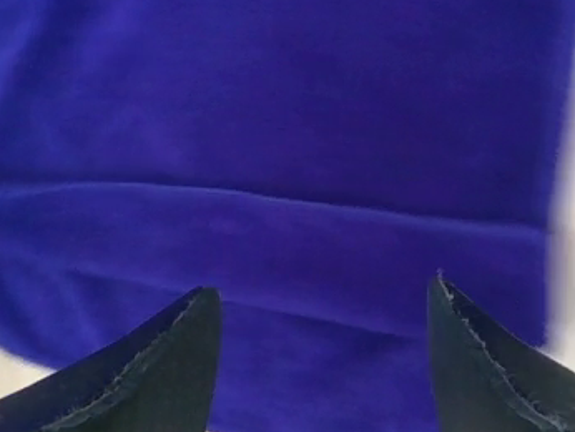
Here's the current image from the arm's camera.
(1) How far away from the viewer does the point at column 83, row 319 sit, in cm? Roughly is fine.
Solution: 34 cm
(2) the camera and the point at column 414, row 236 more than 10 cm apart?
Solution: Yes
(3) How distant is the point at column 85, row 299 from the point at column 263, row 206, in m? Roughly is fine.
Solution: 0.11 m
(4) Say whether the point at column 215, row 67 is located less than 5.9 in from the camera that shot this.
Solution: No
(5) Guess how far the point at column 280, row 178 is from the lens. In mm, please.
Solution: 279 mm
